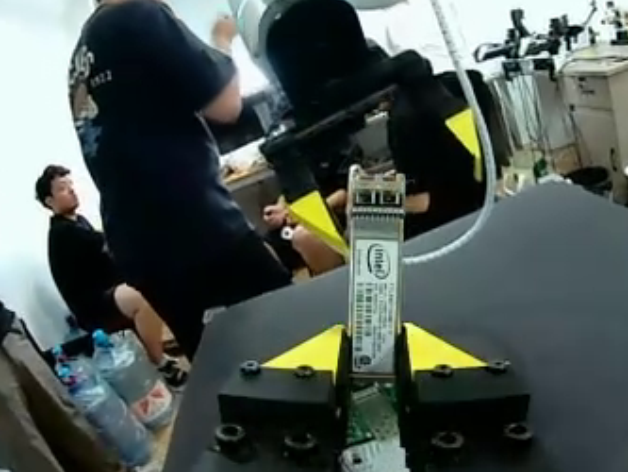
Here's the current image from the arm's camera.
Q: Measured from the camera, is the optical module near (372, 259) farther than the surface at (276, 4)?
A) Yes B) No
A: B
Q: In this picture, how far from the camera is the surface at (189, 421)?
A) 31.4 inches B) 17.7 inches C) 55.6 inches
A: B
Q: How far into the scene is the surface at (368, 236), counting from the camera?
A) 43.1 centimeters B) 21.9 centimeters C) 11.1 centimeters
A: C
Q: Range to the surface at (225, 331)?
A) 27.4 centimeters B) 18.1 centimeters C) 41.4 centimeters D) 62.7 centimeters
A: D
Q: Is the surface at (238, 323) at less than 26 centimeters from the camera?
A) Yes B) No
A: B
